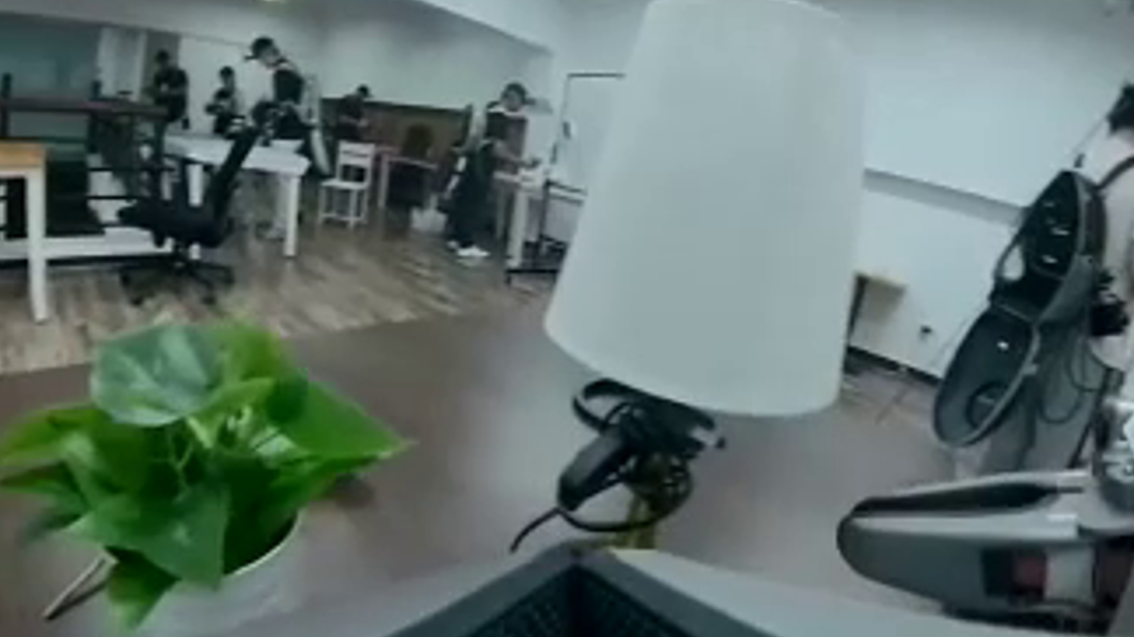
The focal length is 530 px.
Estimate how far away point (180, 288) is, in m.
2.582
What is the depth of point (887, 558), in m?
0.188
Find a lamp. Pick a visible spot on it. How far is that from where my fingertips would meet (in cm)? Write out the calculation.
Where the fingertips would meet: pixel (601, 531), depth: about 11.0 cm
Lamp: pixel (708, 215), depth: about 20.6 cm
Forward = object depth - fingertip depth = 20.6 - 11.0 = 9.6 cm
Right of the fingertips: about 5.0 cm
Down from the fingertips: about -8.3 cm
Total distance = sqrt(forward^2 + right^2 + down^2) = sqrt(9.6^2 + 5.0^2 + (-8.3)^2) = 13.6 cm
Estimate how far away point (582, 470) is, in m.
0.267
